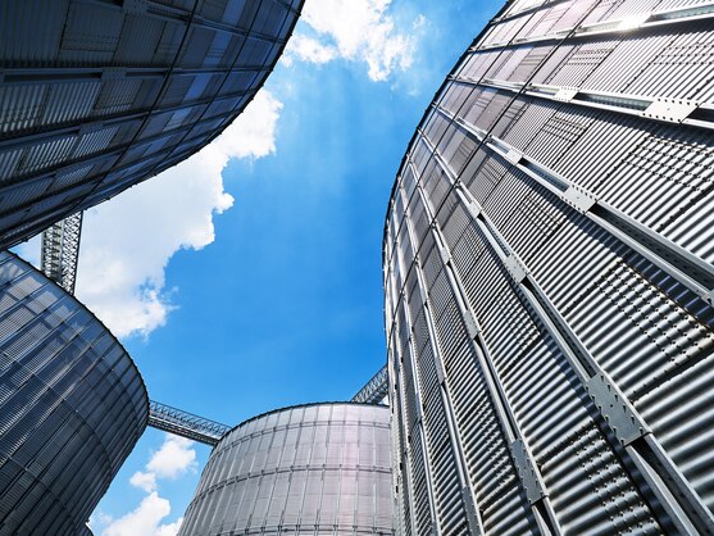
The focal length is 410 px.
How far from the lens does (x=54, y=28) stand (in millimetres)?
6465

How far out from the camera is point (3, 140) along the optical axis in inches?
262

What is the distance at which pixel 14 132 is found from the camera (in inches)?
269

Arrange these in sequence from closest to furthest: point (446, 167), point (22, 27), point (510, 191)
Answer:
point (22, 27) → point (510, 191) → point (446, 167)

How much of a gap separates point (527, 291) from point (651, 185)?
7.73ft

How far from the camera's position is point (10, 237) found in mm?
10614

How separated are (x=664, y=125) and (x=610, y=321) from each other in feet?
10.0

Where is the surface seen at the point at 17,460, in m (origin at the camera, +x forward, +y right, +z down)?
(14.84, -12.33, 7.01)

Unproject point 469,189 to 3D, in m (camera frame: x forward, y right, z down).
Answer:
(11.15, 3.11, -2.17)

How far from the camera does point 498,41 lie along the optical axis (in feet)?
54.2

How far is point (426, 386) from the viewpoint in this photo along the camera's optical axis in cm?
1080

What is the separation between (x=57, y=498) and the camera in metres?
17.1

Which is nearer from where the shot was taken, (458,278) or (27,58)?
(27,58)

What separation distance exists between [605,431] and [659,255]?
7.22 ft

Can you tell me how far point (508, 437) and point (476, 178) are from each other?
22.7 ft

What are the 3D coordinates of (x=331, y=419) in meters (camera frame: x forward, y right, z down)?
(23.68, -1.47, 8.85)

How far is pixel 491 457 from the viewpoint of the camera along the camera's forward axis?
671 centimetres

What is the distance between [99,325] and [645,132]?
22.2 meters

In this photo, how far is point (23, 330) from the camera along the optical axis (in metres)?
15.6

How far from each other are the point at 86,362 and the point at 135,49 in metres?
15.5

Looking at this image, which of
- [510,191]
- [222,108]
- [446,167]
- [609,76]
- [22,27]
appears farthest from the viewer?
[222,108]

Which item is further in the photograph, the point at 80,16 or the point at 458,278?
the point at 458,278
